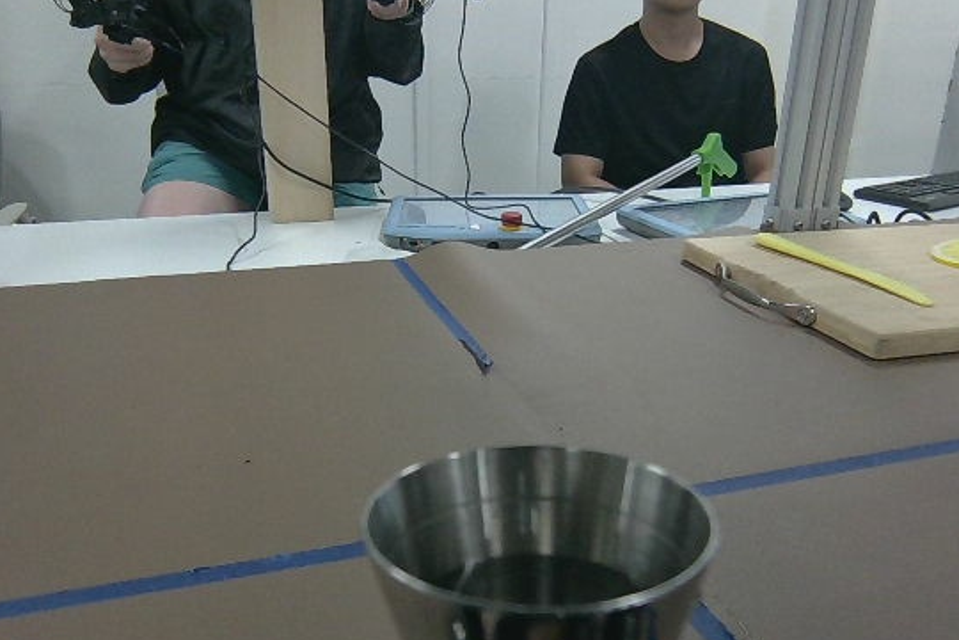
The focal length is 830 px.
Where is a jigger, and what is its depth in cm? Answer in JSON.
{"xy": [538, 569], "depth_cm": 19.5}
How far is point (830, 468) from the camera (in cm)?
38.8
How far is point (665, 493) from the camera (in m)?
0.186
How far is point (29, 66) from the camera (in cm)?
216.1
